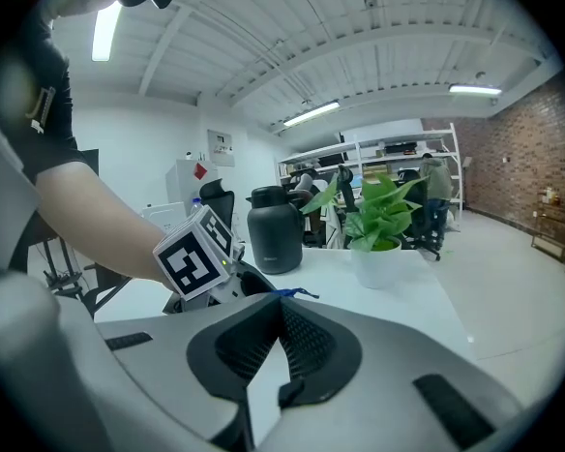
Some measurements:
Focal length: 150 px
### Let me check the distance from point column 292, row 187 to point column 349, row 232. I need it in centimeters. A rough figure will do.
126 cm.

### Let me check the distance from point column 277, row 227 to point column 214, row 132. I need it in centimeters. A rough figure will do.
246 cm.

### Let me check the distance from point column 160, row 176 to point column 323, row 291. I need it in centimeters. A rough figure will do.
216 cm.

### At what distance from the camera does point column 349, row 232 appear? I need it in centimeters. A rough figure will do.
29 cm.

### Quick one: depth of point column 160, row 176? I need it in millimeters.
1468 mm.

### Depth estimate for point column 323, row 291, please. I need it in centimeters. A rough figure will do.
26 cm.

